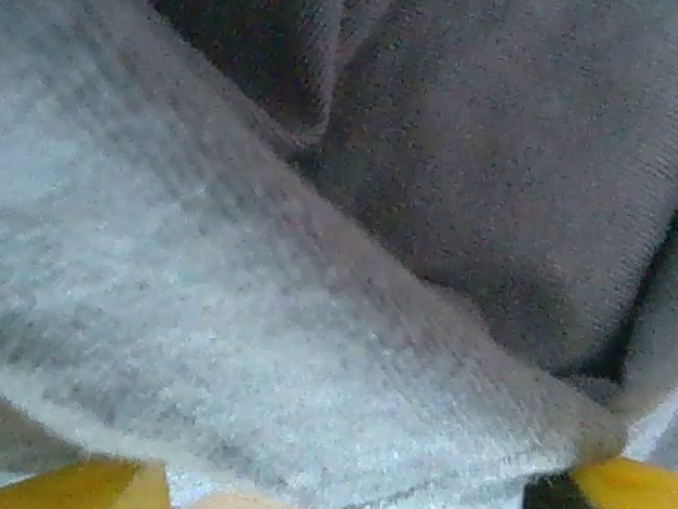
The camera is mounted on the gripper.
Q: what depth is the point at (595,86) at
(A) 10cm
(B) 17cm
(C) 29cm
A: (A)
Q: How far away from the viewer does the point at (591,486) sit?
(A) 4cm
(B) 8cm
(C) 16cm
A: (B)
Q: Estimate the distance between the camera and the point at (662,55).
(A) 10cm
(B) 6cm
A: (A)
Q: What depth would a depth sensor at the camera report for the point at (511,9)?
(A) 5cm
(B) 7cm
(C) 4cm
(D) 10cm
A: (D)
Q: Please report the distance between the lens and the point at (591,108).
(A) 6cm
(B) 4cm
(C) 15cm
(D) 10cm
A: (D)
